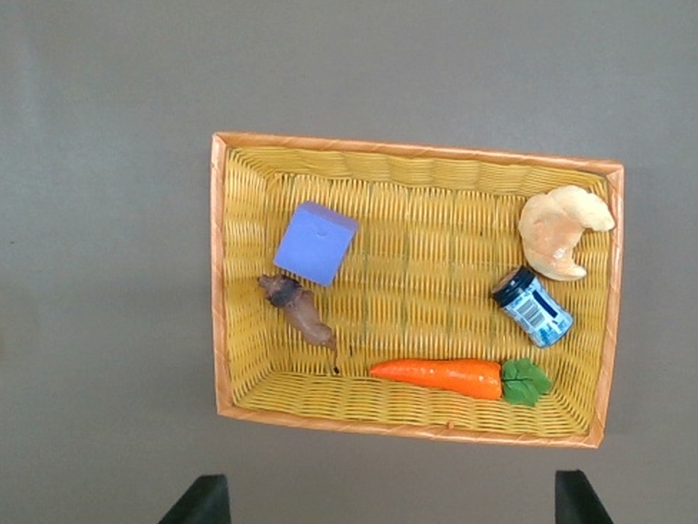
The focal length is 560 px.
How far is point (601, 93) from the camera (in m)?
0.567
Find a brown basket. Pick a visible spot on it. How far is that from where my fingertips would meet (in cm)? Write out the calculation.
Where the fingertips would meet: pixel (394, 480), depth ≈ 16.4 cm
Brown basket: pixel (435, 241), depth ≈ 58.5 cm
Ahead = object depth - fingertip depth = 58.5 - 16.4 = 42.1 cm
Right of the fingertips ≈ 1.5 cm
Down from the fingertips ≈ -9.9 cm
Distance = √(ahead² + right² + down²) = √(42.1² + 1.5² + (-9.9)²) = 43.3 cm
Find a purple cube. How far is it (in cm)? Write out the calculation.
Pixel: (318, 236)
Edge pixels: (286, 229), (343, 255)
Apparent size = √((343 - 286)² + (255 - 229)²) = 63 px
Real size ≈ 6.0 cm
Depth = focal length × real size / apparent size = 560 × 6.0 / 63 = 53.3 cm
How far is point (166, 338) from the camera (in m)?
0.612
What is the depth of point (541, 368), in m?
0.597
